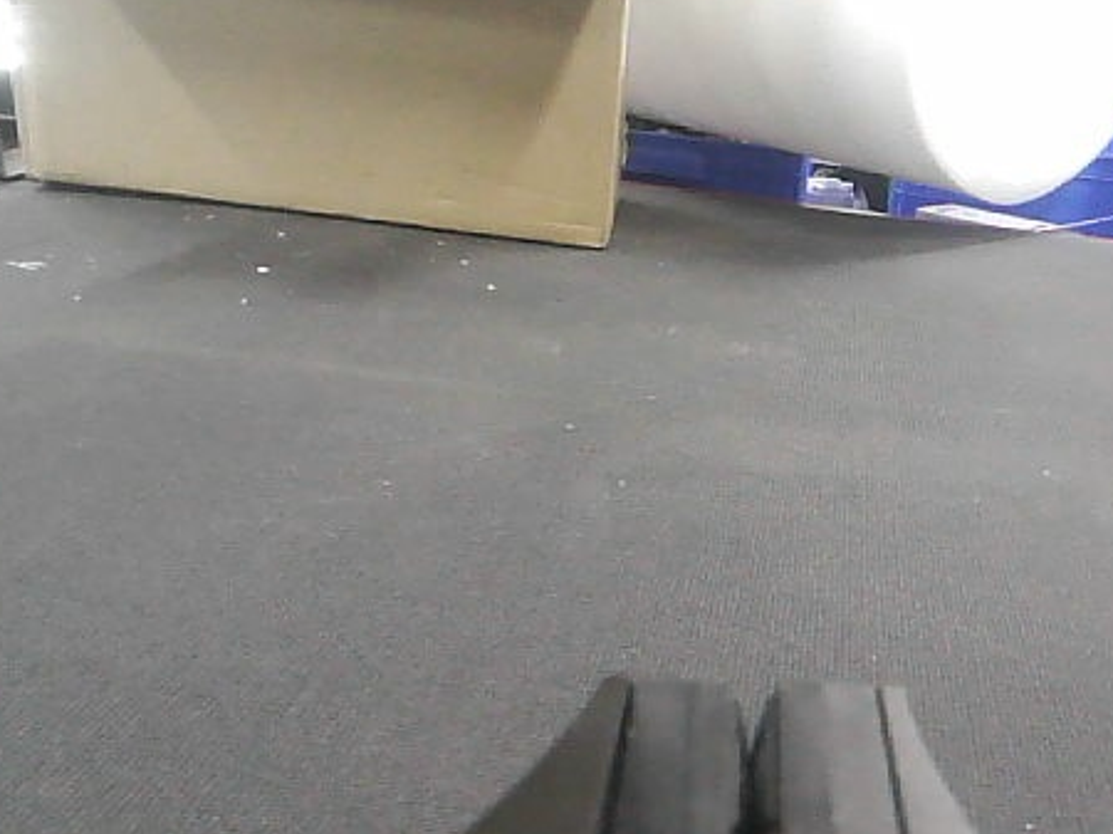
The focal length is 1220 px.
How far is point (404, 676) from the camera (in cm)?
37.7
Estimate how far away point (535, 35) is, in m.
0.935
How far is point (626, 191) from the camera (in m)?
1.229
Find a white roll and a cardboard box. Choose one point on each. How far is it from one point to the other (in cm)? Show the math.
White roll: pixel (978, 77), depth: about 105.8 cm
Cardboard box: pixel (421, 95), depth: about 94.4 cm
Difference across the image: about 45.4 cm
Depth difference = 105.8 - 94.4 = 11.4 cm
Distance = sqrt(difference across the image^2 + depth difference^2) = sqrt(45.4^2 + 11.4^2) = 46.8 cm
